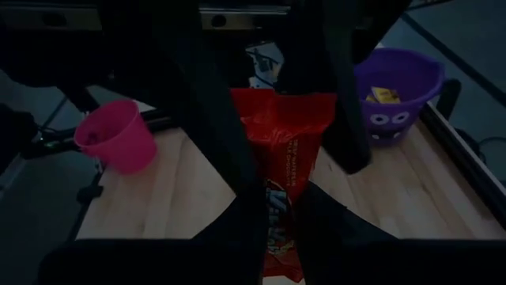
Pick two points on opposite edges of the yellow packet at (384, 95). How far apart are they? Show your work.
Physical span ~ 4.4 cm
Endpoints: (374, 95), (398, 95)
Span in pixels = 398 - 374 = 24 px
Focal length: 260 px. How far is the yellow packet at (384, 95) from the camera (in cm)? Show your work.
Distance from the camera = focal length * physical span / span in pixels = 260 * 4.4 / 24 = 47.7 cm
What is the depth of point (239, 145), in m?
0.08
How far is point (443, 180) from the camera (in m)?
0.43
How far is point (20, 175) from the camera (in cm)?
199.6
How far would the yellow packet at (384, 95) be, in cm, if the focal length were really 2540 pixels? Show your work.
Distance from the camera = focal length * physical span / span in pixels = 2540 * 4.4 / 24 = 465.7 cm
